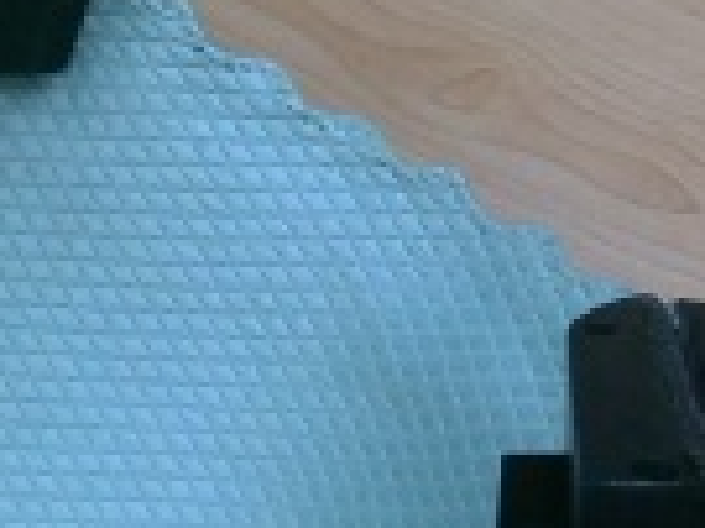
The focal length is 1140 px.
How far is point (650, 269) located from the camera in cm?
20.9

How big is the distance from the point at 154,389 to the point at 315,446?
1.9 centimetres

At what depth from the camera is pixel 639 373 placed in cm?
8.8

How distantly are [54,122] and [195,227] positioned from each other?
2.4cm

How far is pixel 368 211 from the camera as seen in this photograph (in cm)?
13.4

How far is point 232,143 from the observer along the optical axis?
140mm

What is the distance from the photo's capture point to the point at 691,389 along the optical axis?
0.088m

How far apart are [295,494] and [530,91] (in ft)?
0.455

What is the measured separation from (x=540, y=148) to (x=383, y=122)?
3.5 centimetres

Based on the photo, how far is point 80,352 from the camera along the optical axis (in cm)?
13.5

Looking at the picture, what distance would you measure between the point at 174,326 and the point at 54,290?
15mm

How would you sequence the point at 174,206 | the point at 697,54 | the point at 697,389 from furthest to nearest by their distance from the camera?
the point at 697,54, the point at 174,206, the point at 697,389

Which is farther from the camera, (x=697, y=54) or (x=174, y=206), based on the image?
(x=697, y=54)

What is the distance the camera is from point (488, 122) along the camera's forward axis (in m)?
0.241

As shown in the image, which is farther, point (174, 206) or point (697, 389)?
point (174, 206)

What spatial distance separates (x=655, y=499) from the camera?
0.239 feet

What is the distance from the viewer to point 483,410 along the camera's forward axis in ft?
0.400

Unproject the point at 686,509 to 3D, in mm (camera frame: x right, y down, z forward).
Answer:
(22, 16, 73)

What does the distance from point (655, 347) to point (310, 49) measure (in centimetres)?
18.4

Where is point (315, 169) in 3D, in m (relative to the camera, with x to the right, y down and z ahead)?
(-0.004, -0.011, 0.138)

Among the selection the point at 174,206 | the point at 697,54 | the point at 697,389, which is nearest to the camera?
the point at 697,389

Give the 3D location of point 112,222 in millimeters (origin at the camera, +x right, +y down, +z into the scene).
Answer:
(-27, -5, 142)
